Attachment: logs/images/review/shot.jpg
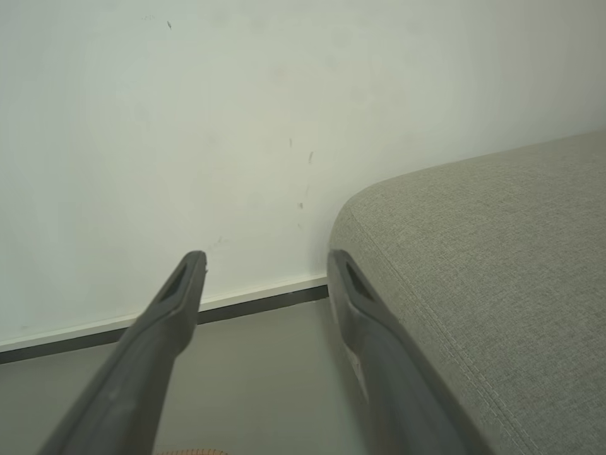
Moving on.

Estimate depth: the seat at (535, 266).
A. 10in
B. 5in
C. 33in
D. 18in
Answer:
A.
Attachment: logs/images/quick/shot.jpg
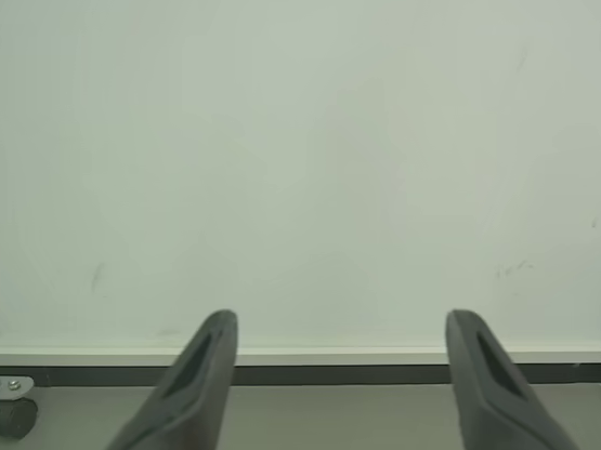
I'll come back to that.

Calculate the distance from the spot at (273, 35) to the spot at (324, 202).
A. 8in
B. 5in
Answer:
A.
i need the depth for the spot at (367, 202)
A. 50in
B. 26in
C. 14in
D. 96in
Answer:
B.
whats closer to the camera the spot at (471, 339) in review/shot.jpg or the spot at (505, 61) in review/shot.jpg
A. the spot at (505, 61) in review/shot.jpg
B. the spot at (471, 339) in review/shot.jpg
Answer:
B.
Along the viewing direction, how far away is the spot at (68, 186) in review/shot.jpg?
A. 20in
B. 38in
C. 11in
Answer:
A.
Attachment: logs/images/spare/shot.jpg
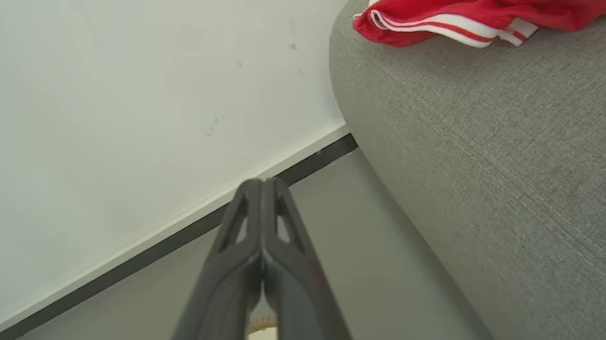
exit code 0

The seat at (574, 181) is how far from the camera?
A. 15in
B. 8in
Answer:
B.
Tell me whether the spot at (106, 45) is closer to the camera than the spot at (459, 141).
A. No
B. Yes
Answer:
A.
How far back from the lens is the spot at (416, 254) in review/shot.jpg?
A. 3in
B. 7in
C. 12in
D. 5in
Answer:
C.
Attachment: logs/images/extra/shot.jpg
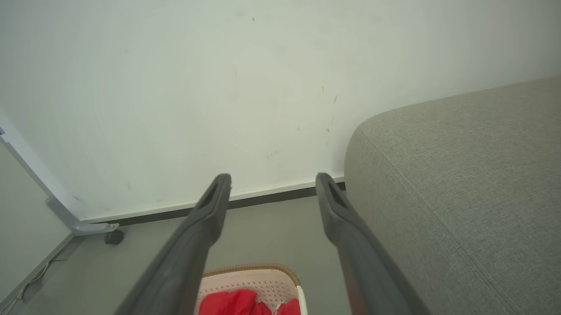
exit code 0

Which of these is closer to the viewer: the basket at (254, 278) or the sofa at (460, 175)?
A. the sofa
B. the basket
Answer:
A.
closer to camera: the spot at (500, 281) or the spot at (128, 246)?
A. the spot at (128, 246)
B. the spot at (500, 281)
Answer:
B.
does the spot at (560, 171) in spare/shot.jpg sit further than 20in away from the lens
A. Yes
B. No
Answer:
B.
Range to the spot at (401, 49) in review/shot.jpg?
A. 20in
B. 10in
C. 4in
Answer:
A.
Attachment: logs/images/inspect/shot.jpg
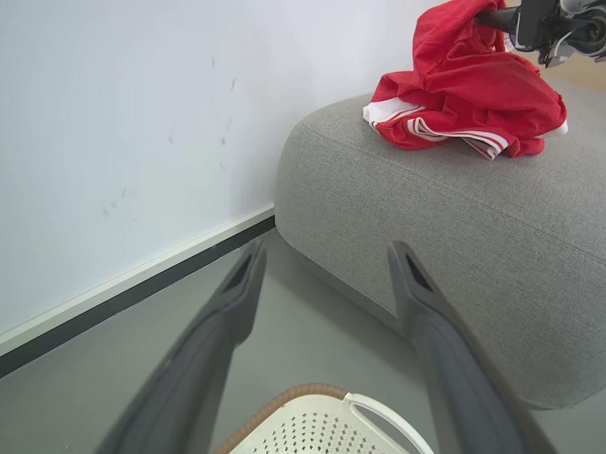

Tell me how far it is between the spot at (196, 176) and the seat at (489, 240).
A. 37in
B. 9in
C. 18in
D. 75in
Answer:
C.
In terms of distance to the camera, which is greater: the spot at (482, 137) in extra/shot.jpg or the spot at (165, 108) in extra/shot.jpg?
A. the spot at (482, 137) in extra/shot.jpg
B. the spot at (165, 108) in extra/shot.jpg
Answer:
B.
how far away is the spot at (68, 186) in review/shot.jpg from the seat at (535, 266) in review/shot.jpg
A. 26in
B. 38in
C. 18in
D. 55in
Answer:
A.
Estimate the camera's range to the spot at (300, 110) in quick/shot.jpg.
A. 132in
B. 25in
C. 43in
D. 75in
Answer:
B.
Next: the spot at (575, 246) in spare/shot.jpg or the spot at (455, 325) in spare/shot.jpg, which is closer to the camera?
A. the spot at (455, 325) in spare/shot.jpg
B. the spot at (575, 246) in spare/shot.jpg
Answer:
B.
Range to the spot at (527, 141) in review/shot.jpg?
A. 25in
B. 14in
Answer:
A.
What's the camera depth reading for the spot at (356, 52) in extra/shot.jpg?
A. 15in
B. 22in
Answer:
B.
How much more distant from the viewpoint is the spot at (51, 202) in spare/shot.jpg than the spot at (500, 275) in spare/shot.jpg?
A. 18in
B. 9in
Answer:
A.
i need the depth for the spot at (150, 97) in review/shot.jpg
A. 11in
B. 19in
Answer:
B.
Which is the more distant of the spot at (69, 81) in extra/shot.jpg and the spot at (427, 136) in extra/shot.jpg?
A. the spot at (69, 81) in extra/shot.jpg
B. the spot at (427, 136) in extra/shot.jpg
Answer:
A.
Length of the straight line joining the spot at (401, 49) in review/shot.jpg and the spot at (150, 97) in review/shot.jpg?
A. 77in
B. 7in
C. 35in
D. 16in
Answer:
D.
